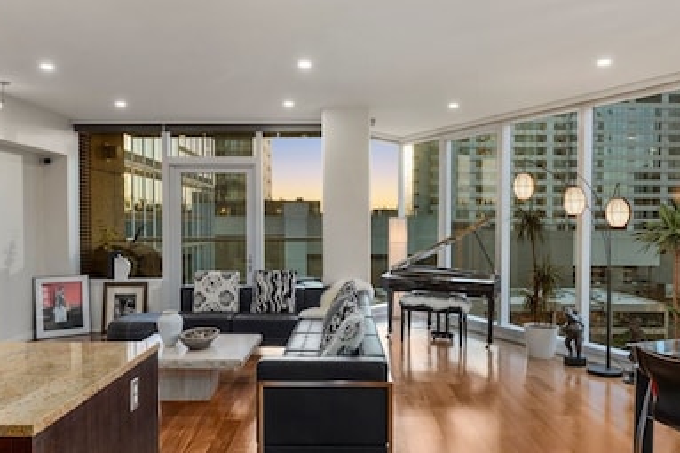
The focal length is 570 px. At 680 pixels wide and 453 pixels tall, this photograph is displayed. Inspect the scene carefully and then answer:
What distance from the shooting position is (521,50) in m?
4.53

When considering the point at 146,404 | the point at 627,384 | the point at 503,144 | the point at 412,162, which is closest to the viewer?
the point at 146,404

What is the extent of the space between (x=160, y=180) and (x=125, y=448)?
6.25 metres

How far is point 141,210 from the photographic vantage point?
8.09 m

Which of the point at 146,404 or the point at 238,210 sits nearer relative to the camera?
the point at 146,404

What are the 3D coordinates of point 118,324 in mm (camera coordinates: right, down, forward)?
(-2165, 955, 5623)

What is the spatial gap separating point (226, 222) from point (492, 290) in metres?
3.74

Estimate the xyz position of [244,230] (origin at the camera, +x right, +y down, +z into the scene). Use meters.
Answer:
(-1.33, 0.05, 8.02)

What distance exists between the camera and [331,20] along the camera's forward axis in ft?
12.8

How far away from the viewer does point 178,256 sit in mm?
7988

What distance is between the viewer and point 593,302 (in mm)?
6362

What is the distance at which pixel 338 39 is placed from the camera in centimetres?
433

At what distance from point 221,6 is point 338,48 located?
1150 millimetres

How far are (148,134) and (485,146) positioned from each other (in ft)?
15.2

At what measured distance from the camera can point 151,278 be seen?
8091 mm

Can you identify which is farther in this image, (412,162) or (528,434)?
(412,162)

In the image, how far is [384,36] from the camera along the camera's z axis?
4.24 metres

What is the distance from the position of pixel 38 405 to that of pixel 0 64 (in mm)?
4464

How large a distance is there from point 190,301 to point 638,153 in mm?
5168

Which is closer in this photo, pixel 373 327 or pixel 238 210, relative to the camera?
pixel 373 327

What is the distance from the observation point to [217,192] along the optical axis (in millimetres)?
8033

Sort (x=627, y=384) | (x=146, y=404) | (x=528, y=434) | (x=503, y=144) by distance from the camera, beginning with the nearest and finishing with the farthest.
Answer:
(x=146, y=404), (x=528, y=434), (x=627, y=384), (x=503, y=144)

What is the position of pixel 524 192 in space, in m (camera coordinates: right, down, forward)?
(1.99, -0.36, 6.15)
